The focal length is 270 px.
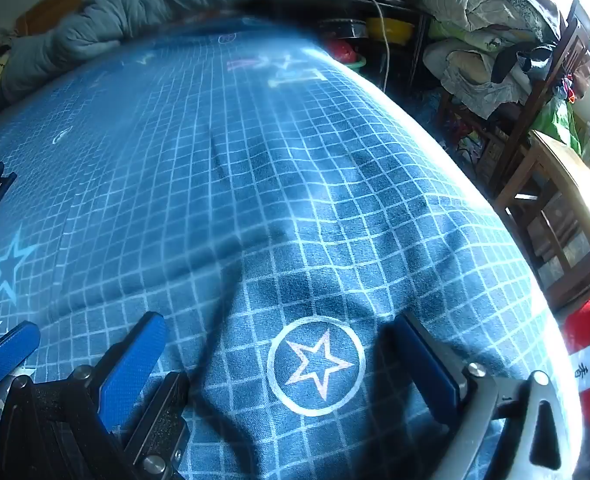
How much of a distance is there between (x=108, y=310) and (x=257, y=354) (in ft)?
0.348

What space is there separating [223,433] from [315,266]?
116mm

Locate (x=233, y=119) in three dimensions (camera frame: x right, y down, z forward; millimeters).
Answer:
(-69, -139, 278)

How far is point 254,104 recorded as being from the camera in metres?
0.300

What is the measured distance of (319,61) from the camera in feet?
1.386

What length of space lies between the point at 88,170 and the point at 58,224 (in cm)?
7.7

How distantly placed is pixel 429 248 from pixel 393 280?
0.139 feet

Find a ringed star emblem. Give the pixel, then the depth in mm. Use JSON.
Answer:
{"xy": [317, 366], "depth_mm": 134}

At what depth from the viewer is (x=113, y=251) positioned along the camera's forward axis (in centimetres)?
16.8

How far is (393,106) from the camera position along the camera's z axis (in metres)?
0.361

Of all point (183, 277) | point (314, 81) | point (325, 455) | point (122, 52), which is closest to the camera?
point (325, 455)

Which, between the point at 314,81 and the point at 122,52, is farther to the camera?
the point at 122,52

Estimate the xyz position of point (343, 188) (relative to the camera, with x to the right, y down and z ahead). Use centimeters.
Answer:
(4.1, -4.3, 22.0)

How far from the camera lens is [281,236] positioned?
0.601 feet

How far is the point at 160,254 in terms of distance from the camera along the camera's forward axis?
171 mm

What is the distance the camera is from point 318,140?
26.0cm

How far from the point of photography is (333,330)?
0.147 metres

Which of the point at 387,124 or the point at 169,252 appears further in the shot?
the point at 387,124
